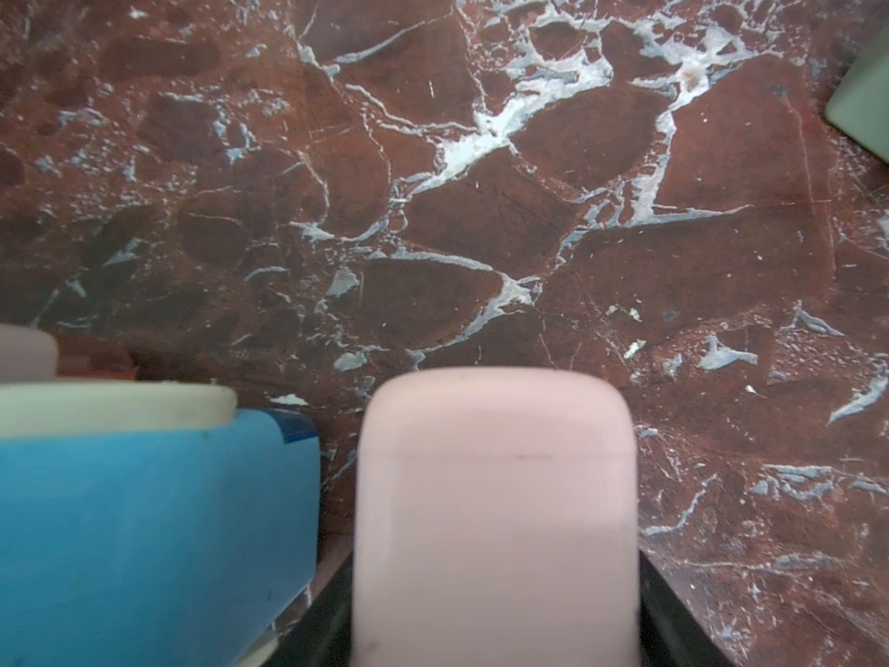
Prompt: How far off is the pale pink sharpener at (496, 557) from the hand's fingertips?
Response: The distance separating the pale pink sharpener at (496, 557) from the fingertips is 33 millimetres.

